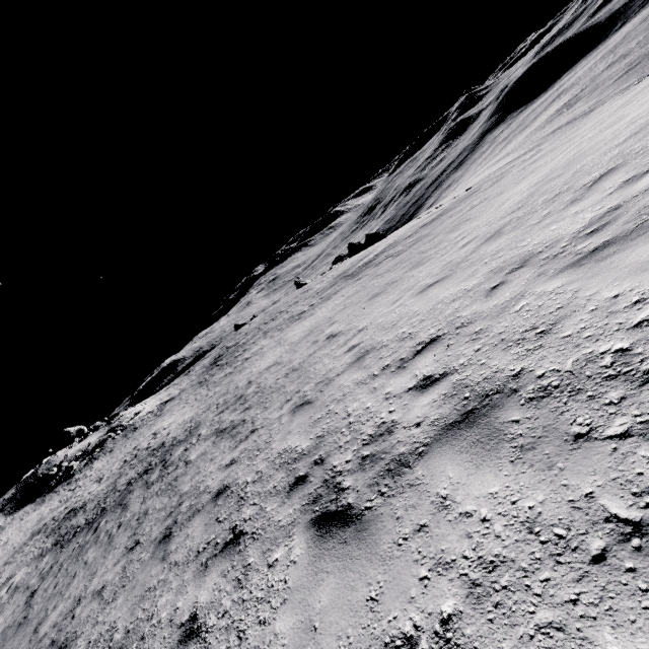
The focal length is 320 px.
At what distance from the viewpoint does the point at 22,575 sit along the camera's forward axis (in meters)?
17.1

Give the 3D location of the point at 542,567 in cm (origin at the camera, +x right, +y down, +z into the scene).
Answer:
(112, 125, 167)

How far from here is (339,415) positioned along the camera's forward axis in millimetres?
5406

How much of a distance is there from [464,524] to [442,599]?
0.46 metres

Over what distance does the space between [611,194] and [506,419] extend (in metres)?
4.27

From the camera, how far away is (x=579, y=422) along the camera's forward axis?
2.12m

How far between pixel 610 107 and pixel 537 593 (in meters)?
16.3

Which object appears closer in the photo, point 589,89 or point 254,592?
point 254,592

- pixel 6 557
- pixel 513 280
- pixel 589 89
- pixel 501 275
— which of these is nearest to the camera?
pixel 513 280

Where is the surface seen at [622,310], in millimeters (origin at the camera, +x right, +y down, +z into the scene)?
(2354, -108, 2566)

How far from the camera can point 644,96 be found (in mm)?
7836

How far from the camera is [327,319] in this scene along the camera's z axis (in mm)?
14969

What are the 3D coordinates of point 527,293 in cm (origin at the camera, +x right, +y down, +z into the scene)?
(259, -39, 414)

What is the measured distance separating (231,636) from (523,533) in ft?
9.96

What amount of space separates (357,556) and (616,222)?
15.4ft

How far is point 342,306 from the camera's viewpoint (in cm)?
1508

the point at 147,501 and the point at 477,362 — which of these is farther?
the point at 147,501

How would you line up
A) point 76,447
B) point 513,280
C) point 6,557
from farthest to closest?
point 76,447
point 6,557
point 513,280

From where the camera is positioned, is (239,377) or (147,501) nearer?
(147,501)

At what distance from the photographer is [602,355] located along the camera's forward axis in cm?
238

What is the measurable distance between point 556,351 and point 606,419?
2.93 feet

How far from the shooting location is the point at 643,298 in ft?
8.20

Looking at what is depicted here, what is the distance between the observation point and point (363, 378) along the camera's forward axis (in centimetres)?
593
